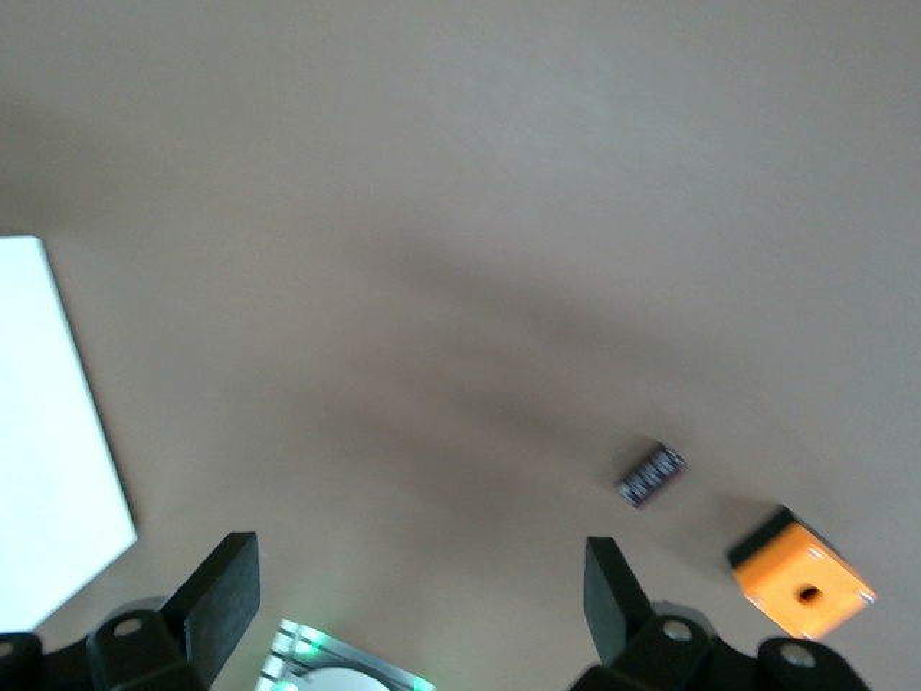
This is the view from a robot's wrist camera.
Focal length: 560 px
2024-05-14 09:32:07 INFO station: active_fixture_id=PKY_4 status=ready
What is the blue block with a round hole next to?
The block with the round hole is orange rather than blue, and it sits near a small dark block with pale markings.
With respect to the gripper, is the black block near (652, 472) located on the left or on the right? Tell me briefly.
right
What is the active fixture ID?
The active fixture ID is PKY_4.
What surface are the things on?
They are on a plain, smooth greyish surface with soft shadows across it.
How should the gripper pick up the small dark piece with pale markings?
Center the open jaws over it, line them up with its two long sides, and close gently.
